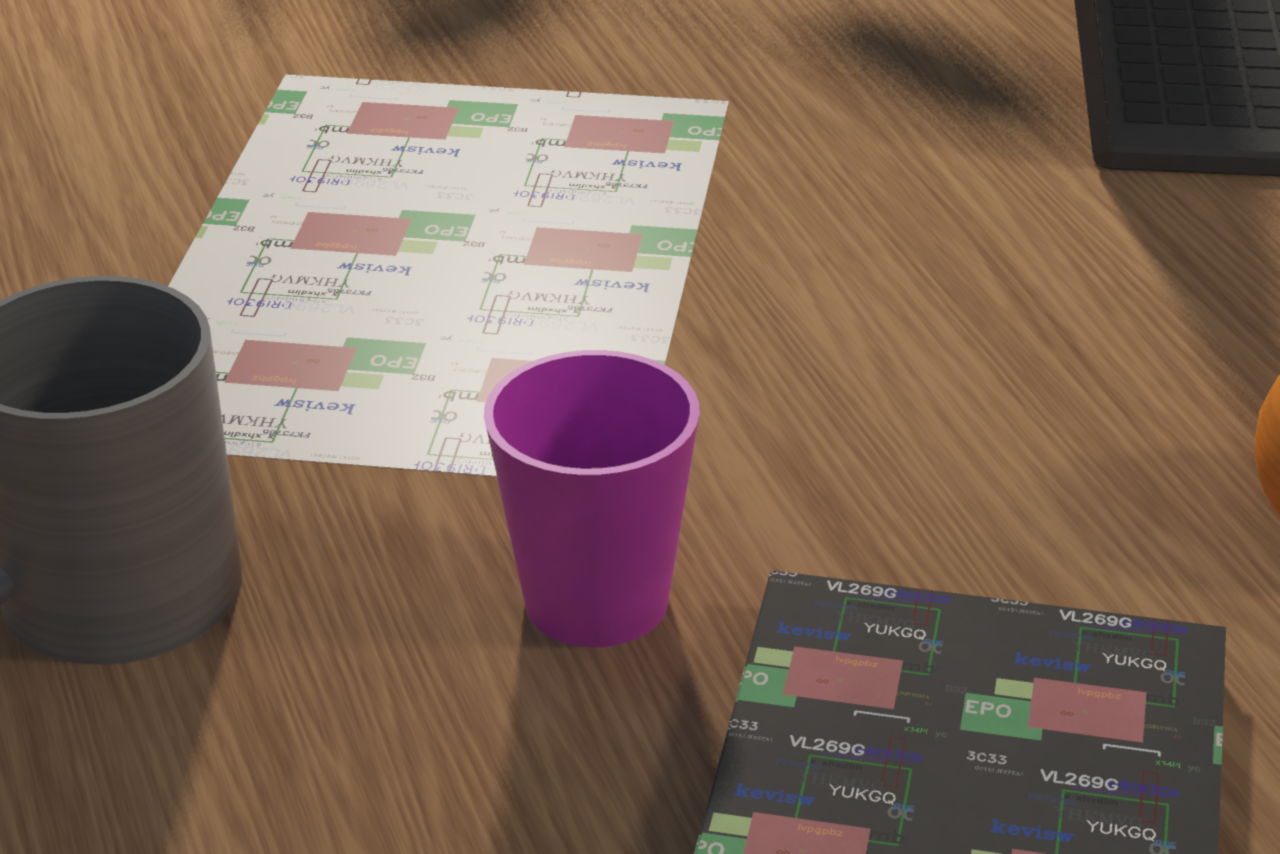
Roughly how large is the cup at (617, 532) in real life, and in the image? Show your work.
True span ~ 9.8 cm
Opposite edges: (578, 351), (640, 636)
Apparent span = sqrt((640 - 578)**2 + (636 - 351)**2) = 292 px
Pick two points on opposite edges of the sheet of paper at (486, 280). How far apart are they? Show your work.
True span ~ 20.9 cm
Opposite edges: (181, 262), (681, 292)
Apparent span = sqrt((681 - 181)**2 + (292 - 262)**2) = 501 px
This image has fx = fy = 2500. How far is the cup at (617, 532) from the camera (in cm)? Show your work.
Distance = focal length * true span / apparent span = 2500 * 9.8 / 292 = 83.9 cm
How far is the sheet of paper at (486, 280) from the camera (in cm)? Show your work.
Distance = focal length * true span / apparent span = 2500 * 20.9 / 501 = 104.3 cm
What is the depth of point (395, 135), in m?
1.128
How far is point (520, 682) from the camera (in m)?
0.826
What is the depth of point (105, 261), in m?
1.043
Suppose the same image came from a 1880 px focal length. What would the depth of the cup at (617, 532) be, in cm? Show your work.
Distance = focal length * true span / apparent span = 1880 * 9.8 / 292 = 63.1 cm
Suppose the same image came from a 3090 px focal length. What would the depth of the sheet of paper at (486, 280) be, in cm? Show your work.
Distance = focal length * true span / apparent span = 3090 * 20.9 / 501 = 128.9 cm
